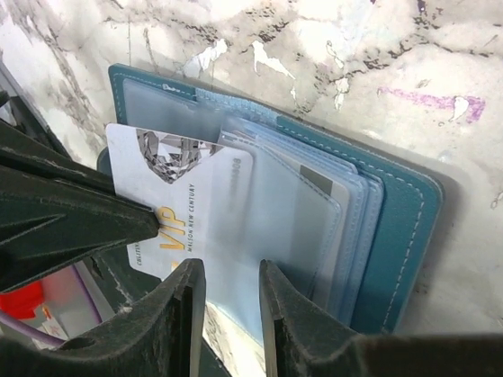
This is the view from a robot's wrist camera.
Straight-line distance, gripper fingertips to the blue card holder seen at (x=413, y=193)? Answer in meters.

Around 0.074m

